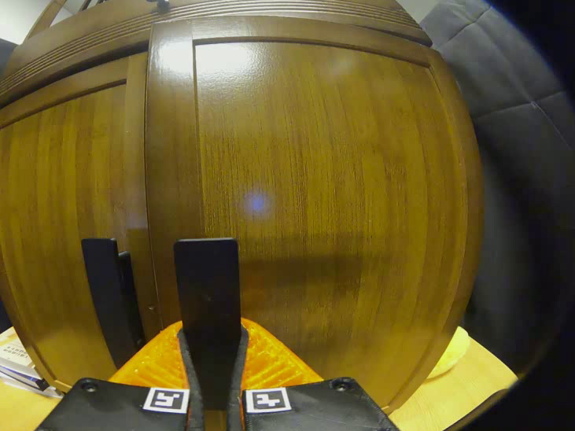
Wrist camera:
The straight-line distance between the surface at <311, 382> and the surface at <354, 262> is 113mm.
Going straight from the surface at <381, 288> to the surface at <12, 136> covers 412mm.
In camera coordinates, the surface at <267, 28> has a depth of 150mm.
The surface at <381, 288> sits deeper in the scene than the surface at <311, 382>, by 112mm.
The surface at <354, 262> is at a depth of 174mm.
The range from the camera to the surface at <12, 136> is 143mm.
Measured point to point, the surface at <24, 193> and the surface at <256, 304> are 262mm apart.
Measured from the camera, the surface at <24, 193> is 154mm away.
